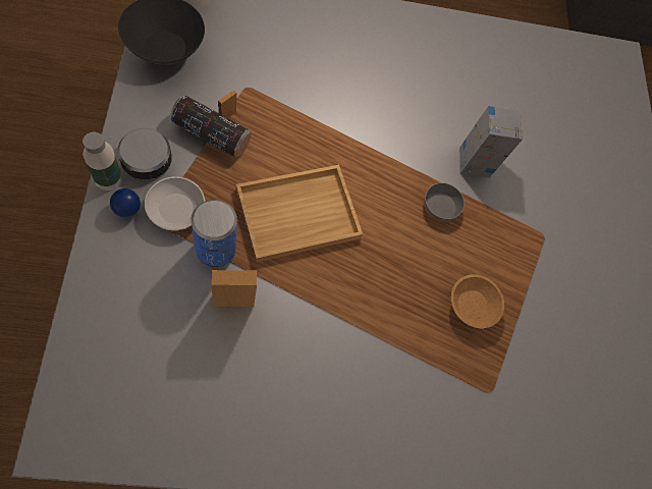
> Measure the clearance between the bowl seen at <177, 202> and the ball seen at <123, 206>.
Approximately 0.7 centimeters
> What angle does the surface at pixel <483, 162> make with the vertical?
Approximately 0 degrees
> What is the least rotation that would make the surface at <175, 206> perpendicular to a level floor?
Approximately 90 degrees
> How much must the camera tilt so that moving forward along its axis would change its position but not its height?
Approximately 66 degrees
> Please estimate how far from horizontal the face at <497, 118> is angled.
Approximately 0 degrees
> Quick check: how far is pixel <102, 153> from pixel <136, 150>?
Approximately 8.9 centimeters
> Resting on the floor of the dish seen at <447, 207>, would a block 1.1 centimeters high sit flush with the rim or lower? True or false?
True
